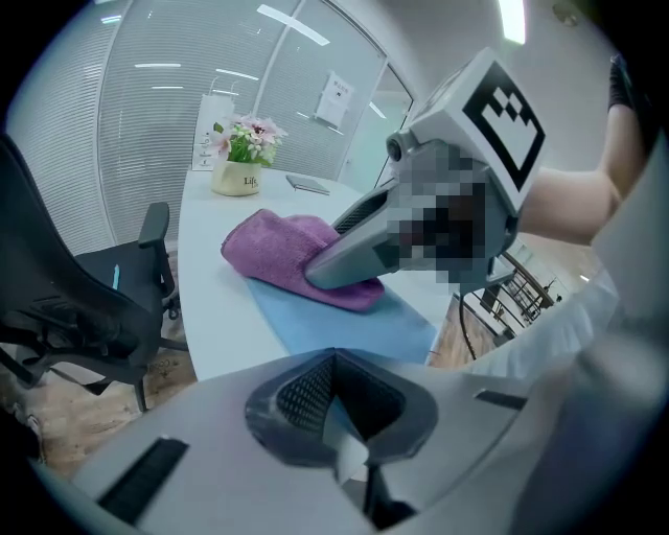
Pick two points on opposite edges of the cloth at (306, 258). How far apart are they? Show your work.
Real size ≈ 7.1 cm
Endpoints: (294, 294), (320, 219)
Apparent size = √((320 − 294)² + (294 − 219)²) = 79 px
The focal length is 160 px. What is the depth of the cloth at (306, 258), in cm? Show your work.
Depth = focal length × real size / apparent size = 160 × 7.1 / 79 = 14.4 cm
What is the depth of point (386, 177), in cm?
233.9
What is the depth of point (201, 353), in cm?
8.3
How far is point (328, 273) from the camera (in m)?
0.12
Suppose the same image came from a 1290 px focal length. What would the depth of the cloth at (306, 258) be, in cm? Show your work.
Depth = focal length × real size / apparent size = 1290 × 7.1 / 79 = 115.9 cm
